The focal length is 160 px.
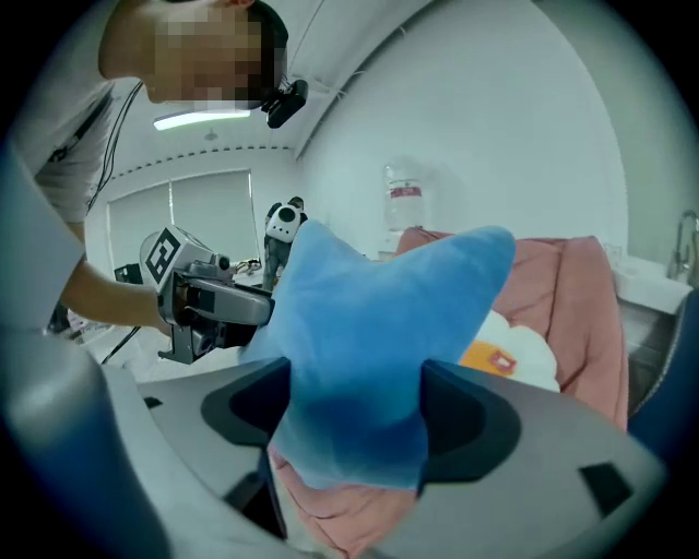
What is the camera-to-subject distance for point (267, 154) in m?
2.672

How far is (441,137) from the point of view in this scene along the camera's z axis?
0.743m

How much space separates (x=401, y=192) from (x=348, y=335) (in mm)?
1031

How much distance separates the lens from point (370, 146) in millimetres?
1268

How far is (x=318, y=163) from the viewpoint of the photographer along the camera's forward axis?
2.252 metres

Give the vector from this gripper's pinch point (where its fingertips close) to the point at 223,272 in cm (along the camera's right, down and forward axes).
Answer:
(-17.2, -6.4, 8.6)

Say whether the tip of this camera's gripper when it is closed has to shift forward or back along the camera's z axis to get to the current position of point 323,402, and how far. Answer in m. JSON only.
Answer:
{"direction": "back", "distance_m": 0.035}

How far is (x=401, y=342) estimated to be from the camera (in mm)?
80

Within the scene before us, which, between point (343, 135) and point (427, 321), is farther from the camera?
point (343, 135)

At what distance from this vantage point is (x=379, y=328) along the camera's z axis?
84 mm

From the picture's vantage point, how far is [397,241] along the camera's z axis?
0.966m

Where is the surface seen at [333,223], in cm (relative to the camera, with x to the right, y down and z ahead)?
(-27.4, -78.1, 217.7)

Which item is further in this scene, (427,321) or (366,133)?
(366,133)

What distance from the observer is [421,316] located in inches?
3.37

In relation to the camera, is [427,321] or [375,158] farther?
[375,158]

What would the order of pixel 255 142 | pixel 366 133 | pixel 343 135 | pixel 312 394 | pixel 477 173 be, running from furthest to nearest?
pixel 255 142
pixel 343 135
pixel 366 133
pixel 477 173
pixel 312 394

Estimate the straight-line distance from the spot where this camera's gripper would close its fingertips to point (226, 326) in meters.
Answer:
0.183

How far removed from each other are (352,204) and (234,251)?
2.711 m

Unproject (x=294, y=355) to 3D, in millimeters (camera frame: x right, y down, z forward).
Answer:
(-33, 41, 84)

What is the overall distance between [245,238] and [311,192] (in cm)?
167.2

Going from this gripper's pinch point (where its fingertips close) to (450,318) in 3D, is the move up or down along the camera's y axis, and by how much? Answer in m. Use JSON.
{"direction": "up", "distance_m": 0.031}

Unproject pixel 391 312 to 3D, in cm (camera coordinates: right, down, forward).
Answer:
(2.0, 1.7, 8.7)

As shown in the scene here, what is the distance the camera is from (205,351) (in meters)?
0.158

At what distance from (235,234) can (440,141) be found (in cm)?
360.8

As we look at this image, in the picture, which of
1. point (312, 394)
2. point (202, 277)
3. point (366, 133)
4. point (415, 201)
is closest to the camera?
point (312, 394)

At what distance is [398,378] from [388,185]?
3.676 feet

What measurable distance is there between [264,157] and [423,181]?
11.222 feet
